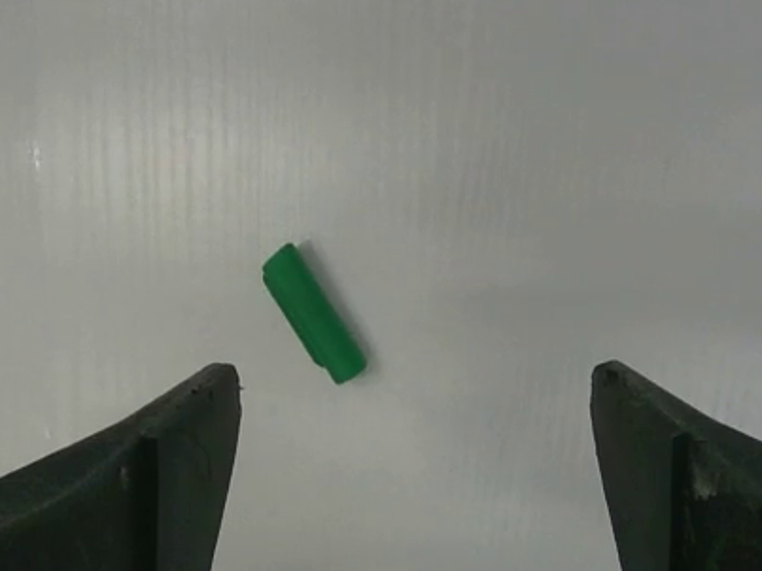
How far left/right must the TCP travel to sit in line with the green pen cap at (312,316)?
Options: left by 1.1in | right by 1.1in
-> left by 1.1in
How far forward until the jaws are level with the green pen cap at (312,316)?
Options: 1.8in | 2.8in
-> 1.8in
